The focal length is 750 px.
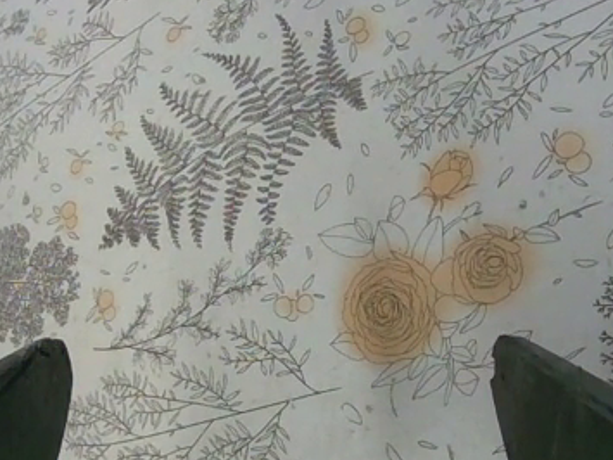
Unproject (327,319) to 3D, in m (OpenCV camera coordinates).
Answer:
(0.008, 0.036, 0.305)

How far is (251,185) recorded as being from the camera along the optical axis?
13.36 inches

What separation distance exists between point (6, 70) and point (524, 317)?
34.6cm

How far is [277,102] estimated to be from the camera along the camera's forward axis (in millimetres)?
342

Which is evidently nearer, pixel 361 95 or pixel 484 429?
pixel 484 429

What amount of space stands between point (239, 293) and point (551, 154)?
0.142 m

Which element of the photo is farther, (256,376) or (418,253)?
(256,376)

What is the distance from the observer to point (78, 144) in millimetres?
404

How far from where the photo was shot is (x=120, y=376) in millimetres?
355

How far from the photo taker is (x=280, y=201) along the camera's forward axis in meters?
0.329

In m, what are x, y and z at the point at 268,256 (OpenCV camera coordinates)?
(-0.017, 0.012, 0.326)

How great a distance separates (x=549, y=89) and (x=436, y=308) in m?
0.091

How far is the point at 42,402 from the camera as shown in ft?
0.425

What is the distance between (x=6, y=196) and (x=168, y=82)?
0.127m

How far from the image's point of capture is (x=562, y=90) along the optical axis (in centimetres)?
27.7

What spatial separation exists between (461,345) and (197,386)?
0.403 feet

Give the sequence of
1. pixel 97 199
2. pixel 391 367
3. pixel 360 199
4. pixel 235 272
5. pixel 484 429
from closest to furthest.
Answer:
pixel 484 429 < pixel 391 367 < pixel 360 199 < pixel 235 272 < pixel 97 199

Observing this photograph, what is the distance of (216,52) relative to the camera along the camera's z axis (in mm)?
368

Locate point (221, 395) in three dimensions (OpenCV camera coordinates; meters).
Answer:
(-0.037, 0.072, 0.323)

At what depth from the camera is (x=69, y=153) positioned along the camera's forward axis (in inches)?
16.05

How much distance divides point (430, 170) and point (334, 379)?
3.59 inches

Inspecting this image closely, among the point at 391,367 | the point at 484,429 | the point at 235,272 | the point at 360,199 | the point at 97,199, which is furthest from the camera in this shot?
the point at 97,199

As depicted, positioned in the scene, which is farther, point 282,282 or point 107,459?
point 107,459
